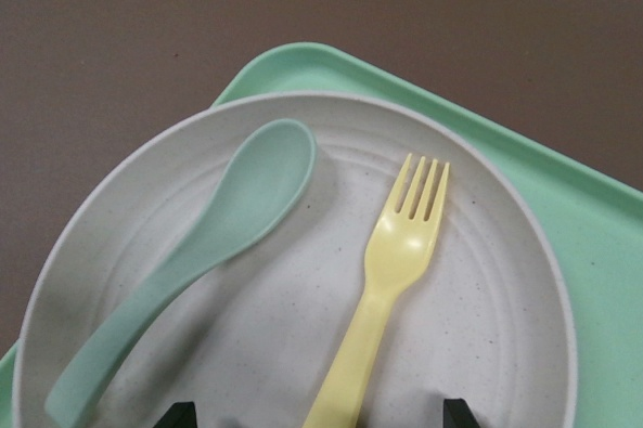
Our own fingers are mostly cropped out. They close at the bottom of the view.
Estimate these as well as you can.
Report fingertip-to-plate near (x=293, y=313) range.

~41 millimeters

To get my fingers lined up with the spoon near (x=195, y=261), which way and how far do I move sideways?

46 millimeters to the left

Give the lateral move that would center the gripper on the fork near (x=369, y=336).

18 millimeters to the right

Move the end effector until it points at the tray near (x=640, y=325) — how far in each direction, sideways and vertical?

121 millimeters to the right and 36 millimeters up

